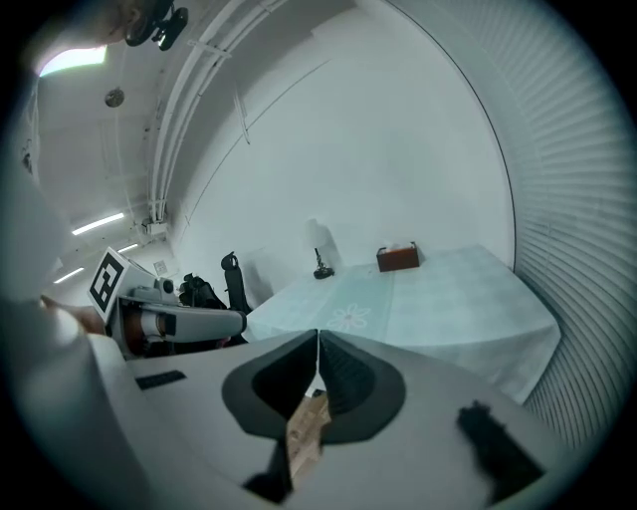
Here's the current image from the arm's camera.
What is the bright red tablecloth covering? The tablecloth is pale blue-green, not red; it covers a table.
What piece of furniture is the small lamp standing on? The cloth-covered table.
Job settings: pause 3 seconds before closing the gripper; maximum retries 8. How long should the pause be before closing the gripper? 3 seconds.
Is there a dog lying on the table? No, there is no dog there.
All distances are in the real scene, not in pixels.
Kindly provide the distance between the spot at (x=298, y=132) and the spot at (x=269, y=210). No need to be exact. 636 mm
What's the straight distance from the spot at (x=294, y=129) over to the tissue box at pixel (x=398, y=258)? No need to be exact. 1065 mm
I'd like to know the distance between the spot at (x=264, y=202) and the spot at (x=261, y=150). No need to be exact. 437 mm
